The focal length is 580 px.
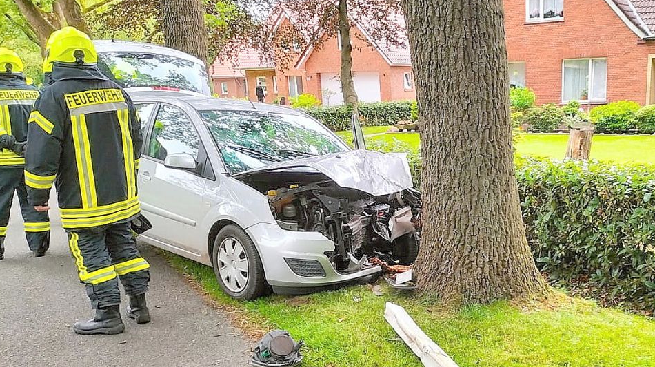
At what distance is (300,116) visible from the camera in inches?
258

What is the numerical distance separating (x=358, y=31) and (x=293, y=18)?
7.81 metres

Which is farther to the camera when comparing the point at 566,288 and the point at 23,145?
the point at 23,145

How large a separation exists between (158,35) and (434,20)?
19565mm

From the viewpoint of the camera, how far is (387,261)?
5.63 meters

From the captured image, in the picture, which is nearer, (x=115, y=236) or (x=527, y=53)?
(x=115, y=236)

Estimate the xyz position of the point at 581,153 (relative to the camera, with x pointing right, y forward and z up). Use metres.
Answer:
(3.42, 7.81, 0.40)

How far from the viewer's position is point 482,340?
3996mm

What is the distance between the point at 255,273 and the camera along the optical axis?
489 cm

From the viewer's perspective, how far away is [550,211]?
209 inches

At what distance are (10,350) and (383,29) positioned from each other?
2042cm

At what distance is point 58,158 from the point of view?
418 cm

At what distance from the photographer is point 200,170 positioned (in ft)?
17.7

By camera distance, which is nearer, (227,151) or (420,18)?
(420,18)

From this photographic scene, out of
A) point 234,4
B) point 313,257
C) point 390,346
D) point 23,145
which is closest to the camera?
point 390,346

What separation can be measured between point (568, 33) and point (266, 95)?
76.7 feet

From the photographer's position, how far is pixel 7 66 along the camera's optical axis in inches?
255

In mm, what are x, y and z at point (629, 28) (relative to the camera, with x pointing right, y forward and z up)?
(10621, 20362, 5450)

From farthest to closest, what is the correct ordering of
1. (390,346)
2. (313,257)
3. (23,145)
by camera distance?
1. (23,145)
2. (313,257)
3. (390,346)

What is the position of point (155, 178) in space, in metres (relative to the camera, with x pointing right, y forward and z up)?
(-1.73, 5.85, 0.05)

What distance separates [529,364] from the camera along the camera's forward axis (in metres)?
3.68

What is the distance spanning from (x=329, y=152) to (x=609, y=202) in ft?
8.81

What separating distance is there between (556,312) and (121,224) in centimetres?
342
